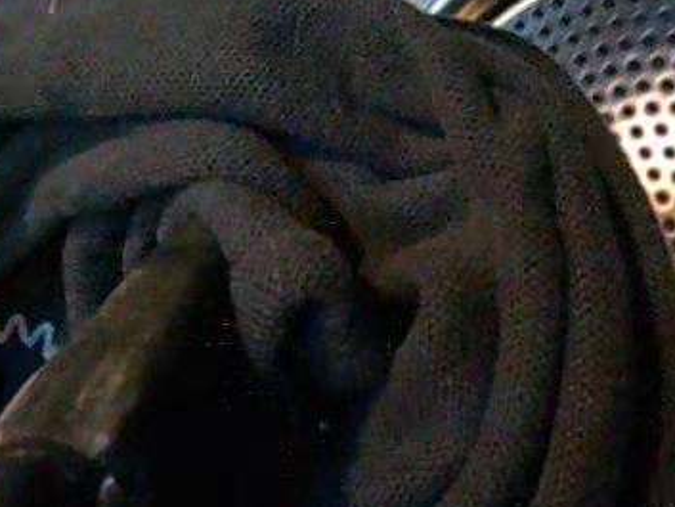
Q: Which is nearest the camera out of point (429, 421) and point (444, 2)?
A: Going with point (429, 421).
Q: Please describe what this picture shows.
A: The picture shows a close view of dark, textured fabric lying in folds, with a perforated metal surface behind it at the upper right and a worn, brownish object at the lower left.
Q: what is distance of the dark knit garment at pixel (347, 293) to the camera
A: 8.0 centimeters, roughly.
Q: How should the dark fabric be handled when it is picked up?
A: It should be grasped firmly by a fold and lifted gently so that the material does not snag or stretch.
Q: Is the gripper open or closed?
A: Whether the gripper is open or closed cannot be determined clearly from this dark view.
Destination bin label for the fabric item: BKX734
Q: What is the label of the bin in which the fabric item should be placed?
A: The fabric item should be placed in the bin labelled BKX734.
